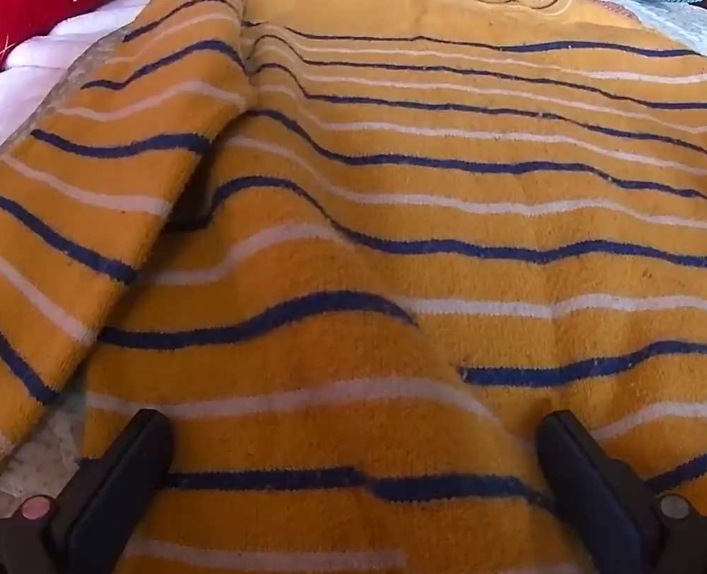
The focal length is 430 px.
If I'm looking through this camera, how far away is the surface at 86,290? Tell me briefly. Looks like 4.2 inches.
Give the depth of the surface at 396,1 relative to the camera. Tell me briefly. I'd say 10.0 inches.
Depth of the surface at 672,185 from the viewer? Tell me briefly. 5.9 inches.
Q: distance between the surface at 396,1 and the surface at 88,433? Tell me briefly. Best guess: 12.0 inches.
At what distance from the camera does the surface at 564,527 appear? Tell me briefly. Somewhere near 3.1 inches.
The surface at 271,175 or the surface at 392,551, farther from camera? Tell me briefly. I'd go with the surface at 271,175.
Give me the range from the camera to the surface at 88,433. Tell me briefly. Close to 3.7 inches.
